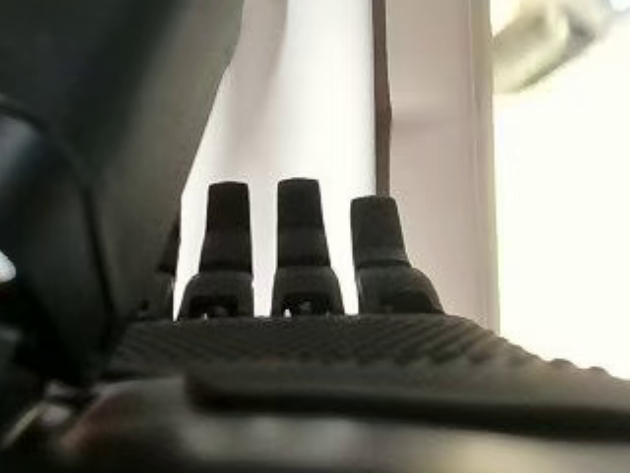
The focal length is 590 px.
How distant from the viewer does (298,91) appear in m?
0.361

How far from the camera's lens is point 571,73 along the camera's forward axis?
0.576 metres

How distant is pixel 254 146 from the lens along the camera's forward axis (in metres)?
0.346

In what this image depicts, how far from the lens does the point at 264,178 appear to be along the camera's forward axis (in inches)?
14.01

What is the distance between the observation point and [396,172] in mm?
445

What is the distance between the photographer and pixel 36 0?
0.050 metres

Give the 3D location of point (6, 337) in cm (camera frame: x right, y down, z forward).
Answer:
(-2.8, 0.9, 5.2)

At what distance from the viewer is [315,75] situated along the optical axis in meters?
0.368

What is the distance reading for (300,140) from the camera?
373 mm

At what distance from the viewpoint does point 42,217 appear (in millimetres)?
49
